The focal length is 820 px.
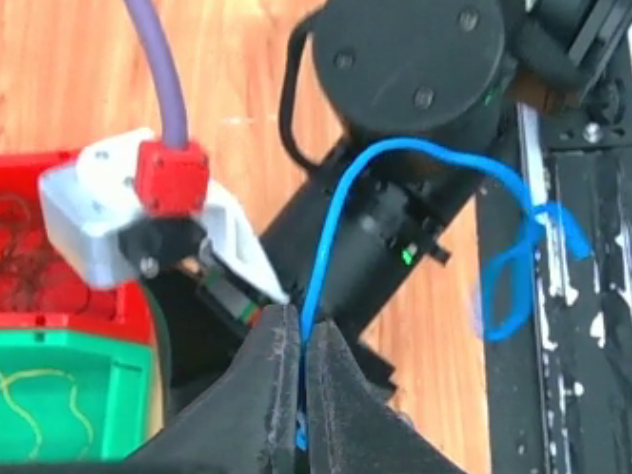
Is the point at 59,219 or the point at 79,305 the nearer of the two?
the point at 59,219

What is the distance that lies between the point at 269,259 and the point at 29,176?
31.1 cm

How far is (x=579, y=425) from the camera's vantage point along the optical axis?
53.3 cm

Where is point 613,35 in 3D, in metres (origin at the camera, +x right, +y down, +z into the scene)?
(0.115, -0.078, 0.317)

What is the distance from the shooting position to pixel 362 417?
97 millimetres

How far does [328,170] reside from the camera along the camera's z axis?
1.024 ft

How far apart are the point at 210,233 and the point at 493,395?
1.095 ft

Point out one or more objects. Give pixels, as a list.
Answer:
- blue cable (362, 160)

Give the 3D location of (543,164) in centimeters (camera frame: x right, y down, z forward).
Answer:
(16.2, -5.2, 59.0)

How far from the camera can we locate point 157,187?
23.5 cm

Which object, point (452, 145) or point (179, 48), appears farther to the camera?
point (179, 48)

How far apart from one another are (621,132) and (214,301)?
403 mm

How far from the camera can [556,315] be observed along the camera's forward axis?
557mm

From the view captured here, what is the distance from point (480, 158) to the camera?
27.1cm

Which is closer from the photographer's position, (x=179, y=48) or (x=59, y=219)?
(x=59, y=219)

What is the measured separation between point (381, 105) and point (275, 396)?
151 millimetres

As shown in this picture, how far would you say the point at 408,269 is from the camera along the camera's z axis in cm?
32.0

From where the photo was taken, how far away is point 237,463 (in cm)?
8.1
